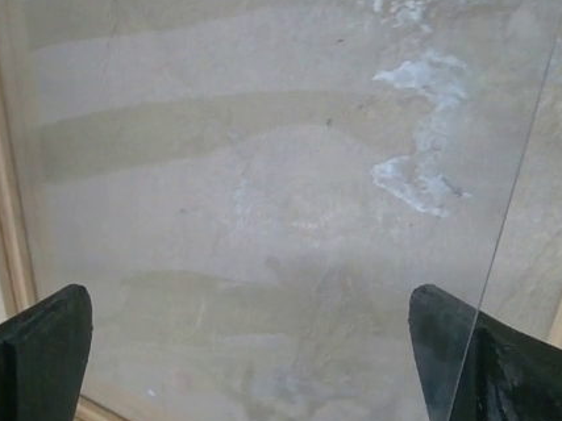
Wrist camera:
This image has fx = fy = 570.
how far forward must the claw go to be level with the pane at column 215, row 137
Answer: Approximately 11.3 cm.
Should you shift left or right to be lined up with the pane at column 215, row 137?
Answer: Left.
